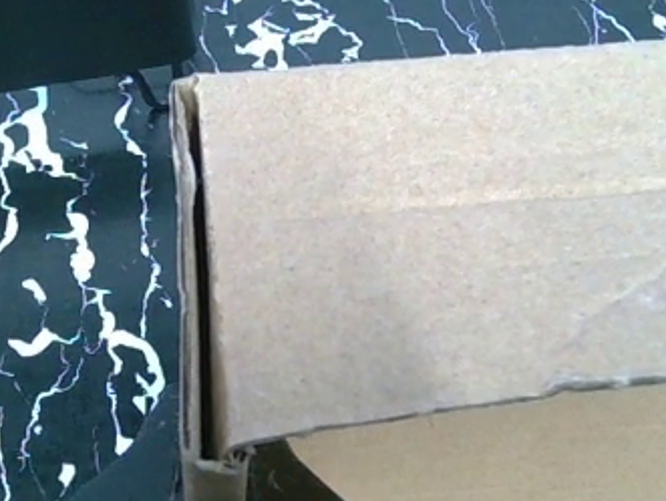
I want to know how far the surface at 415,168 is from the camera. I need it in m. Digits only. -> 0.103
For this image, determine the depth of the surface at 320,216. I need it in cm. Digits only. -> 9.5
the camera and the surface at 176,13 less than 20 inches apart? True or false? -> True.
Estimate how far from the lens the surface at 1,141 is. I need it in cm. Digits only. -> 29.7
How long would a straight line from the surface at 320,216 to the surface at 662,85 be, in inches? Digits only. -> 2.2
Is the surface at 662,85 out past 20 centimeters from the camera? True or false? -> False.
